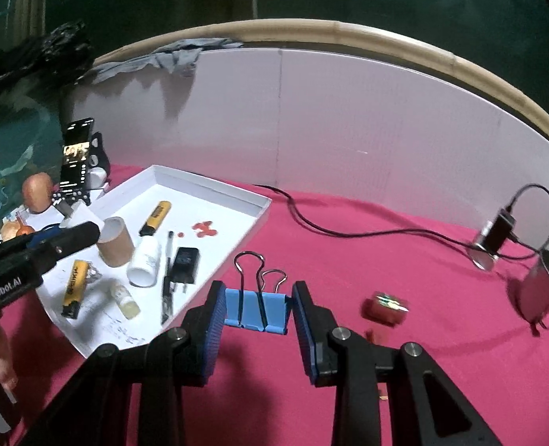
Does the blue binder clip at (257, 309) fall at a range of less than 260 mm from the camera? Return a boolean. True
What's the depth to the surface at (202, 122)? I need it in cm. Roughly 39.6 cm
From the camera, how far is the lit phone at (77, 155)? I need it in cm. Roughly 34.1 cm
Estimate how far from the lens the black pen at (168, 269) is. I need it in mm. Roughly 275 mm
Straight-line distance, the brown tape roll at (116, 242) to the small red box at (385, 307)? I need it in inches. Roughly 12.6 in
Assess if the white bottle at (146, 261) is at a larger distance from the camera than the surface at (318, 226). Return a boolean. False
